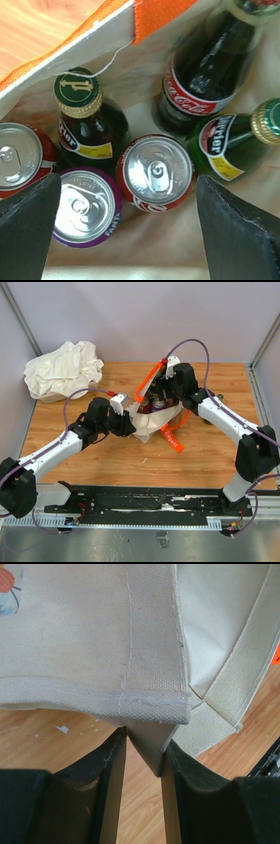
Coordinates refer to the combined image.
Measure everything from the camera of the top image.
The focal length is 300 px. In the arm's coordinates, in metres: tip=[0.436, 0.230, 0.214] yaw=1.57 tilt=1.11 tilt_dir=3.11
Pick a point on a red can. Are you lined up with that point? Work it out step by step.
Red can: at (155, 172)
Going straight down, the gripper lands at: (126, 193)
Offset right in the picture ~ 0.022 m
Offset up in the picture ~ 0.017 m
Picture right, in the arm's axes = (cos(yaw), sin(yaw)) = (cos(1.57), sin(1.57)) = (0.001, 1.000)
Picture up, in the arm's axes = (-sin(yaw), cos(yaw)) = (-1.000, 0.001)
Move = offset right * picture right + offset up * picture up = 0.022 * (0.001, 1.000) + 0.017 * (-1.000, 0.001) = (-0.017, 0.022) m
Goal = tip + move = (0.436, 0.230) + (-0.017, 0.022) = (0.419, 0.252) m
Length of the move = sqrt((-0.017)**2 + 0.022**2) = 0.028 m
Lined up (within 0.02 m)? 0.028 >= 0.02, so no
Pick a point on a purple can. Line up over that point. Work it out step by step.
Purple can: at (86, 206)
Going straight down, the gripper lands at: (126, 193)
Offset right in the picture ~ -0.031 m
Offset up in the picture ~ -0.009 m
Picture right, in the arm's axes = (cos(yaw), sin(yaw)) = (cos(1.57), sin(1.57)) = (0.001, 1.000)
Picture up, in the arm's axes = (-sin(yaw), cos(yaw)) = (-1.000, 0.001)
Move = offset right * picture right + offset up * picture up = -0.031 * (0.001, 1.000) + (-0.009) * (-1.000, 0.001) = (0.009, -0.031) m
Goal = tip + move = (0.436, 0.230) + (0.009, -0.031) = (0.445, 0.199) m
Length of the move = sqrt(0.009**2 + (-0.031)**2) = 0.032 m
Lined up to begin with (within 0.02 m)? 0.032 >= 0.02, so no
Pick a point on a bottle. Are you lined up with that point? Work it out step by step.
Bottle: at (204, 77)
Going straight down, the gripper lands at: (126, 193)
Offset right in the picture ~ 0.052 m
Offset up in the picture ~ 0.075 m
Picture right, in the arm's axes = (cos(yaw), sin(yaw)) = (cos(1.57), sin(1.57)) = (0.001, 1.000)
Picture up, in the arm's axes = (-sin(yaw), cos(yaw)) = (-1.000, 0.001)
Move = offset right * picture right + offset up * picture up = 0.052 * (0.001, 1.000) + 0.075 * (-1.000, 0.001) = (-0.075, 0.052) m
Goal = tip + move = (0.436, 0.230) + (-0.075, 0.052) = (0.361, 0.282) m
Length of the move = sqrt((-0.075)**2 + 0.052**2) = 0.091 m
Lined up (within 0.02 m)? 0.091 >= 0.02, so no
